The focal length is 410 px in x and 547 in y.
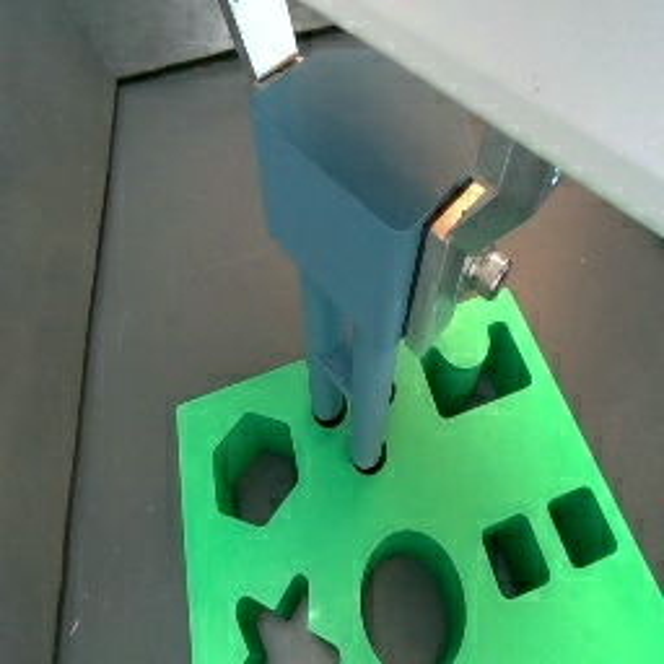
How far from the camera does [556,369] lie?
12.04 inches

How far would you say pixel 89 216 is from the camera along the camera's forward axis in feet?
1.266

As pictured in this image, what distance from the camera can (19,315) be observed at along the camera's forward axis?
0.305 meters

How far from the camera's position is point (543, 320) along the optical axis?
324 millimetres

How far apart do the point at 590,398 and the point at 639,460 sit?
0.041 metres

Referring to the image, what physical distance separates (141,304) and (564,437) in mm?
331

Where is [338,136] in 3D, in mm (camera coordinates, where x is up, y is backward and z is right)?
(46, -125, 4)

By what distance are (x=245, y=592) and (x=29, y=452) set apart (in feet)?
0.584

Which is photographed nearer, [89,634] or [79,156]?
[89,634]

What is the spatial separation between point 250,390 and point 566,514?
0.659ft

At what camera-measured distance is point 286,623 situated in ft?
0.789

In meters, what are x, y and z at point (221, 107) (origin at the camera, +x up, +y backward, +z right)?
(0.197, -0.467, -0.118)

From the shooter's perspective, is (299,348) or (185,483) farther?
(299,348)

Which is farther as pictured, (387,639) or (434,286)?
(387,639)

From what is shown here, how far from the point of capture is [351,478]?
0.762 feet

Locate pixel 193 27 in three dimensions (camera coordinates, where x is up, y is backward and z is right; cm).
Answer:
(28.1, -49.0, -15.9)

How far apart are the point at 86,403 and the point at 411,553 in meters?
0.259

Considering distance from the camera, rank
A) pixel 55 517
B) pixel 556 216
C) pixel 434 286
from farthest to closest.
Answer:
pixel 556 216 → pixel 55 517 → pixel 434 286

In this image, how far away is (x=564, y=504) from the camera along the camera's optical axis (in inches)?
9.17

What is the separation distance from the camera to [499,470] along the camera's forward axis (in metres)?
0.228

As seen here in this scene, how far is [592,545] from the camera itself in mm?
226

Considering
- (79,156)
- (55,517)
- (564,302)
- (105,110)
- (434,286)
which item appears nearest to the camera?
(434,286)

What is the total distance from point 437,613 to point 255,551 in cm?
11.3
